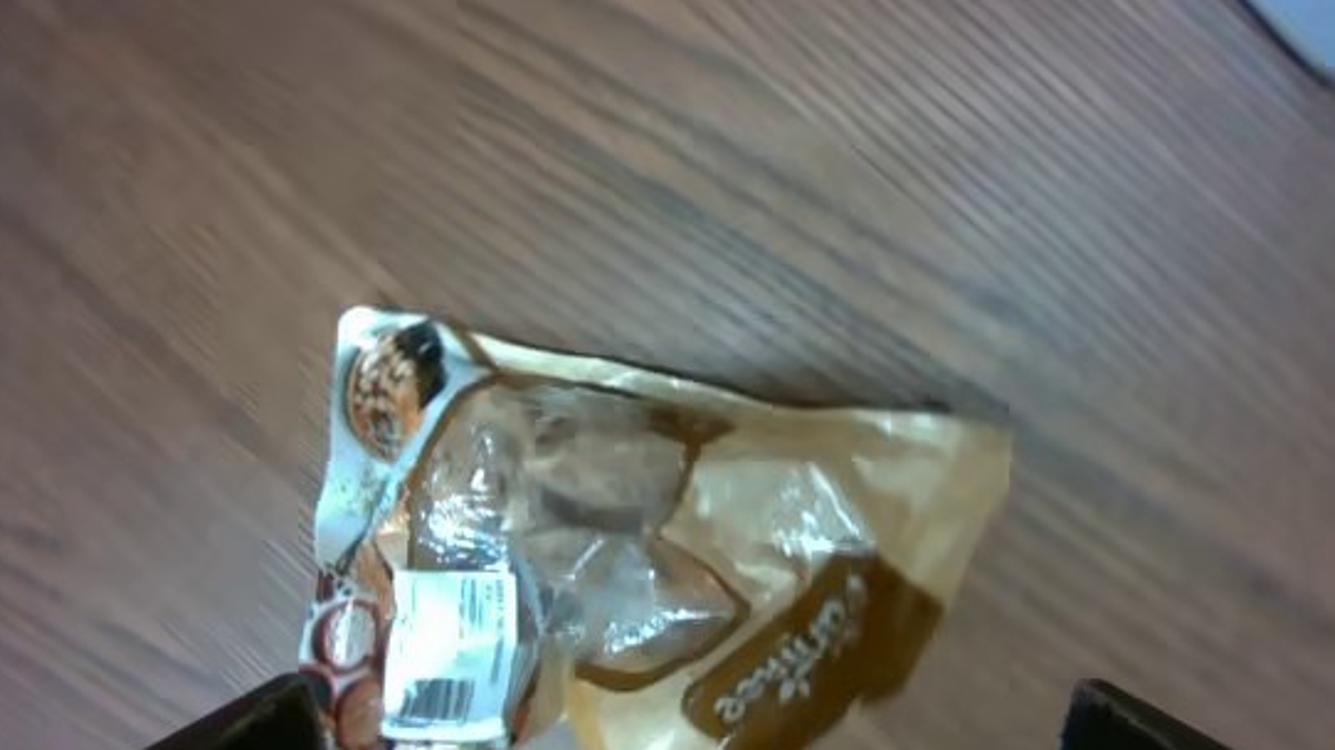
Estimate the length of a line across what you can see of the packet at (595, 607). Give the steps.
True size ≈ 19.4 cm
Edge pixels: (318, 559), (911, 663)
Apparent size = sqrt((911 - 318)^2 + (663 - 559)^2) = 602 px
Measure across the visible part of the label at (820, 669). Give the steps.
True size ≈ 3.4 cm
Edge pixels: (775, 619), (851, 704)
Apparent size = sqrt((851 - 775)^2 + (704 - 619)^2) = 114 px
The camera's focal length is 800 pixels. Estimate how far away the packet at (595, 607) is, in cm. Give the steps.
Distance from the camera = focal length * true size / apparent size = 800 * 19.4 / 602 = 25.8 cm
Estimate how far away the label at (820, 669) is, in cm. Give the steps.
Distance from the camera = focal length * true size / apparent size = 800 * 3.4 / 114 = 23.9 cm
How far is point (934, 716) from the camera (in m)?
0.251
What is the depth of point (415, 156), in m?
0.249
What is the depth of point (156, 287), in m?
0.272
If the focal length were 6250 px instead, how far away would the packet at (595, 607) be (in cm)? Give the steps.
Distance from the camera = focal length * true size / apparent size = 6250 * 19.4 / 602 = 201.4 cm
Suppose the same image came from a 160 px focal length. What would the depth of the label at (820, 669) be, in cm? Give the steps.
Distance from the camera = focal length * true size / apparent size = 160 * 3.4 / 114 = 4.8 cm
